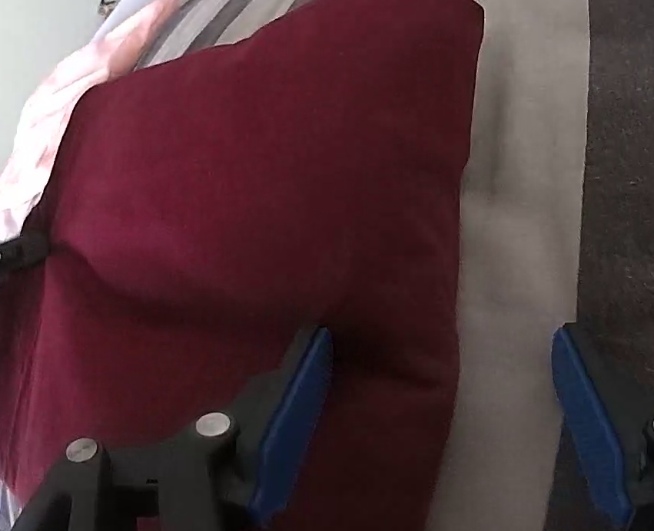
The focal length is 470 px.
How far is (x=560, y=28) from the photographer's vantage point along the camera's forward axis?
0.511 ft

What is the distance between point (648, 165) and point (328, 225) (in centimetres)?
9.7

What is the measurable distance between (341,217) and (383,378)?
46 millimetres

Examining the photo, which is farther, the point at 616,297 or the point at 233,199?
the point at 233,199

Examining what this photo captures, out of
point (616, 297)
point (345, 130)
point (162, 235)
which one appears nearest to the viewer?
point (616, 297)

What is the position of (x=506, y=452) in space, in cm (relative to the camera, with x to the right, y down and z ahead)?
(4.2, 4.8, 10.6)

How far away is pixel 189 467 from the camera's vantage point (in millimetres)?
74

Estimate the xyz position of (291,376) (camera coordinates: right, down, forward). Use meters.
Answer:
(-0.008, 0.024, 0.102)

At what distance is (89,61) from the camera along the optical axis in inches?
19.20

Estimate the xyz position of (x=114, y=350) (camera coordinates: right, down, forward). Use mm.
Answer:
(-84, 34, 171)

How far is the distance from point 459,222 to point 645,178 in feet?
0.192

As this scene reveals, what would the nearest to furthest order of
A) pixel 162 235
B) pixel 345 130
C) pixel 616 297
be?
pixel 616 297, pixel 345 130, pixel 162 235

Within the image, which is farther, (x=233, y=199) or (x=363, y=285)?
(x=233, y=199)

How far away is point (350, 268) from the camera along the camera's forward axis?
12.8cm

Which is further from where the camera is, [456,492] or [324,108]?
[324,108]

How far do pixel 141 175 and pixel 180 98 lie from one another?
0.038m

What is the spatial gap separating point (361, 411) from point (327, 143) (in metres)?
0.078

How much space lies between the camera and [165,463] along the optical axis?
0.075m

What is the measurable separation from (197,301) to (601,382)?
0.408ft

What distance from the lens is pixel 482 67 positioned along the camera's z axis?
16.9cm

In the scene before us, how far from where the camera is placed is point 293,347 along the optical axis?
114 mm

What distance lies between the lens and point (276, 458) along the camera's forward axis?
0.083 m

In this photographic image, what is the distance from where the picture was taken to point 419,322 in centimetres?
12.2
